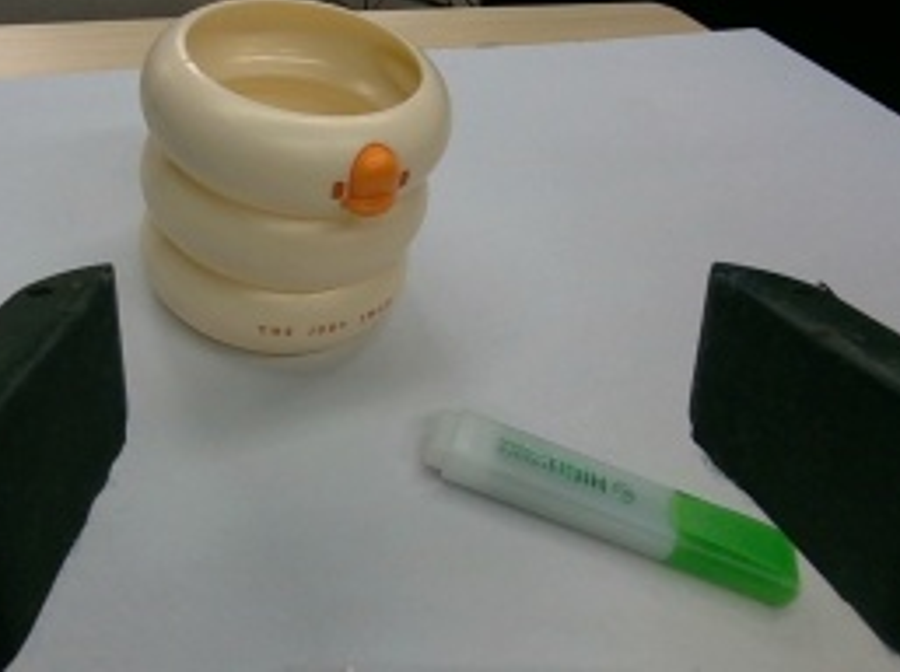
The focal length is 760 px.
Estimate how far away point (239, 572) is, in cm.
21.5
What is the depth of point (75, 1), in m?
1.918
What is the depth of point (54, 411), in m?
0.077
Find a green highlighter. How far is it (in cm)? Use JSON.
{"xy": [607, 505], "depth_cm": 24.0}
